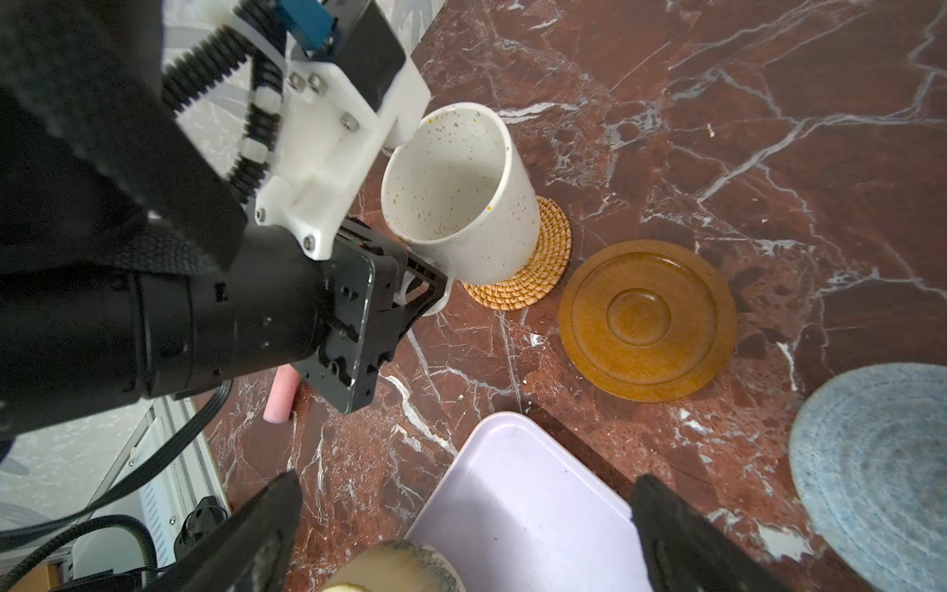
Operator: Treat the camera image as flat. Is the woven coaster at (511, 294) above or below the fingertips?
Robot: Above
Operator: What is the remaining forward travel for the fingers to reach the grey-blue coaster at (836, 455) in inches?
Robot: ~2.3 inches
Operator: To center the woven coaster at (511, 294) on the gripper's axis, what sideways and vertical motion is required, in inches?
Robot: Right 1.8 inches; down 1.6 inches
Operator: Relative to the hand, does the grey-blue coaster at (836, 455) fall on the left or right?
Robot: Right
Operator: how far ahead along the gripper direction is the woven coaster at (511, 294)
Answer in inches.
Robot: ~7.8 inches
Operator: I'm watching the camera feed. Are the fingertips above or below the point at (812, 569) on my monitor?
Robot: Above
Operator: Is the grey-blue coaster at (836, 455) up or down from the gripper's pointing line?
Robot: Down
